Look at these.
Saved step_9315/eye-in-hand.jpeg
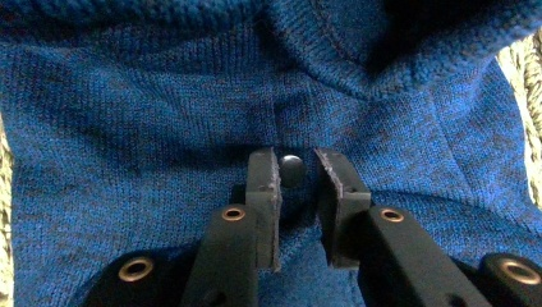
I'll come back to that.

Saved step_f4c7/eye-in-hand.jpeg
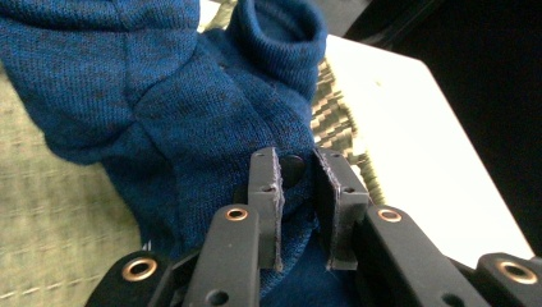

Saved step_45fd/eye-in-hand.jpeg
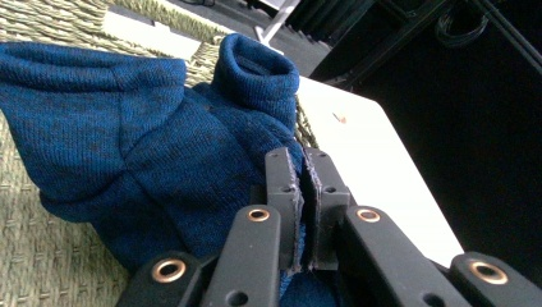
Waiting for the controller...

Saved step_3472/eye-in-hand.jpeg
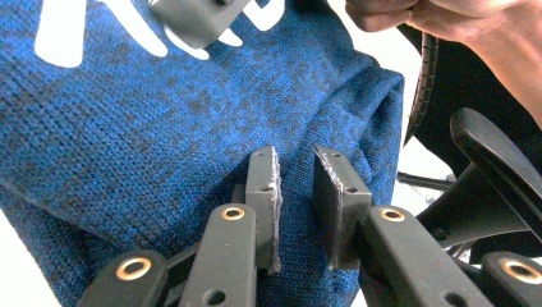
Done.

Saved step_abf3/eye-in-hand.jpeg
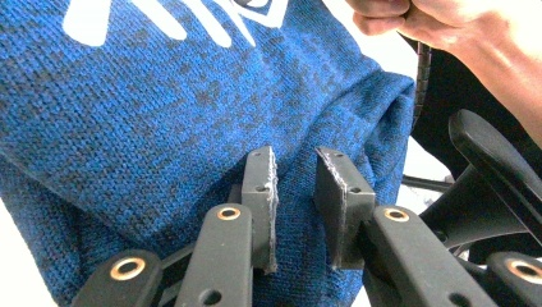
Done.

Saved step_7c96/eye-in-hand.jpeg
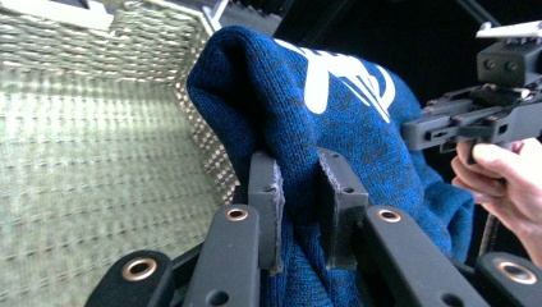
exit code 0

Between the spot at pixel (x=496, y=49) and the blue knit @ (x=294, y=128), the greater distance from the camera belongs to the spot at pixel (x=496, y=49).
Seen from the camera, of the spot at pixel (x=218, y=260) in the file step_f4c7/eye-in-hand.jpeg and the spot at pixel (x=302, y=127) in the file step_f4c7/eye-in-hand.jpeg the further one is the spot at pixel (x=302, y=127) in the file step_f4c7/eye-in-hand.jpeg.
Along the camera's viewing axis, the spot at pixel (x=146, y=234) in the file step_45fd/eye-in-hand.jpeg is 0.14 m out.
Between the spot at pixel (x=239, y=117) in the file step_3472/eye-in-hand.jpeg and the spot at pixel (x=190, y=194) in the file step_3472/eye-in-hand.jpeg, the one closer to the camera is the spot at pixel (x=190, y=194) in the file step_3472/eye-in-hand.jpeg.
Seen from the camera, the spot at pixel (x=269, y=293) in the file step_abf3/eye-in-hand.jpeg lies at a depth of 0.09 m.
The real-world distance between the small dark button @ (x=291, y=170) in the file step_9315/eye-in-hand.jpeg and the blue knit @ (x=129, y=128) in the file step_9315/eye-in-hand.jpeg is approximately 0.06 m.
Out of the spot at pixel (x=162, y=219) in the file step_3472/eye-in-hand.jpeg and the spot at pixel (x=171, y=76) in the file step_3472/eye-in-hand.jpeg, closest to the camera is the spot at pixel (x=162, y=219) in the file step_3472/eye-in-hand.jpeg.
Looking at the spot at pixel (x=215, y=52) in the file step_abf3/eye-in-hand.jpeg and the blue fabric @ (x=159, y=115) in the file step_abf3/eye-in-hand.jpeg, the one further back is the spot at pixel (x=215, y=52) in the file step_abf3/eye-in-hand.jpeg.
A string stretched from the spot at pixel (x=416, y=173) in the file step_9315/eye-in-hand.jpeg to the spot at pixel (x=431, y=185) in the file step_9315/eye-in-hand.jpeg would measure 0.01 m.
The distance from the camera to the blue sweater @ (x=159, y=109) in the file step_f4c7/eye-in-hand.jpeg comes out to 0.12 m.
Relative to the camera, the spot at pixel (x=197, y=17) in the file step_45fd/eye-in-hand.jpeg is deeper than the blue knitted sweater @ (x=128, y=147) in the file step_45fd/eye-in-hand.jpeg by 0.13 m.
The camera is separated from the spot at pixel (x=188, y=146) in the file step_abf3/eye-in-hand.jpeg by 0.10 m.
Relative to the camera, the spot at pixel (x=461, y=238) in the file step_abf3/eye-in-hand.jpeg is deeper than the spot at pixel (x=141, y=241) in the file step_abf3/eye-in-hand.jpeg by 0.32 m.
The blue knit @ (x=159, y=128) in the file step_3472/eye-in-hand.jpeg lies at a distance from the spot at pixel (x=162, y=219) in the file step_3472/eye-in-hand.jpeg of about 0.03 m.
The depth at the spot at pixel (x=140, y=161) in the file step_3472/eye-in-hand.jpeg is 0.10 m.
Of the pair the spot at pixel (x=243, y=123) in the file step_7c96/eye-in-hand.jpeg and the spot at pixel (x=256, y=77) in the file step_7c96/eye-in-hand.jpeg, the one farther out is the spot at pixel (x=243, y=123) in the file step_7c96/eye-in-hand.jpeg.
